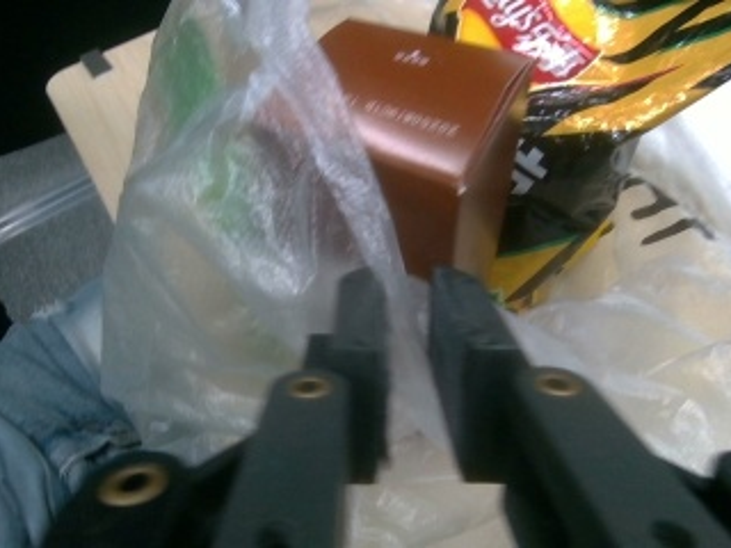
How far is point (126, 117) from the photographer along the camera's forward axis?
43.2cm

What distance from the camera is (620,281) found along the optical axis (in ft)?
0.928

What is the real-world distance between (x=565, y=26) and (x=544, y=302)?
0.473 ft

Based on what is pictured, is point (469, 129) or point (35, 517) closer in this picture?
point (469, 129)

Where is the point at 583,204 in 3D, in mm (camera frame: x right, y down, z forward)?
(86, -27, 196)

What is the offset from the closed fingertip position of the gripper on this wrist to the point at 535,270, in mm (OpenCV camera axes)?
(70, -8, 114)

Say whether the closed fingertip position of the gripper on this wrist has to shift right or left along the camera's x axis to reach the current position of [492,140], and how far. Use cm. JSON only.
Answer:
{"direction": "right", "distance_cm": 1.9}

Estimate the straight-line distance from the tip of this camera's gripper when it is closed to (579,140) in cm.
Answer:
10.8

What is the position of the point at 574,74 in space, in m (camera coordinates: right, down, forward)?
(0.077, -0.074, 0.183)

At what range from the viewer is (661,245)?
29.4 cm

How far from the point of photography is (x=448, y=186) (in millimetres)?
100

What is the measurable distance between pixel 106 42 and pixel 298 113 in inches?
54.85

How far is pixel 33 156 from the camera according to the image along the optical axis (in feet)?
4.595

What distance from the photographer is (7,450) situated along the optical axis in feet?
0.935

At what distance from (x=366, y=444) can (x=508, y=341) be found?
0.026m

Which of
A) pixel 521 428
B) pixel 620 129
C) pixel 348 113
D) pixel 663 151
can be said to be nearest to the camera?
pixel 521 428

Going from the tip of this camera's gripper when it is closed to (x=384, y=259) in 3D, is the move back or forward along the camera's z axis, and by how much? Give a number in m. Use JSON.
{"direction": "back", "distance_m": 0.019}

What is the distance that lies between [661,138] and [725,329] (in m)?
0.152

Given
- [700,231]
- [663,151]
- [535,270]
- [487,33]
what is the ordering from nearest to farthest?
[487,33] → [535,270] → [700,231] → [663,151]

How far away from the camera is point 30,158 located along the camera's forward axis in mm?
1398

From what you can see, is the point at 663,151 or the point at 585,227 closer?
the point at 585,227

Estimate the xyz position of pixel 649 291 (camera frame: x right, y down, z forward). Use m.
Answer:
(0.156, 0.009, 0.274)

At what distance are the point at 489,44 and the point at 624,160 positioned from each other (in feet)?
0.225

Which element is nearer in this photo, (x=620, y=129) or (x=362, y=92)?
(x=362, y=92)

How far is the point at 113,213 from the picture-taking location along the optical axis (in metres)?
0.367

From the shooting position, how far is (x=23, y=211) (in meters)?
1.293

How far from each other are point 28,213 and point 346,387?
4.962 ft
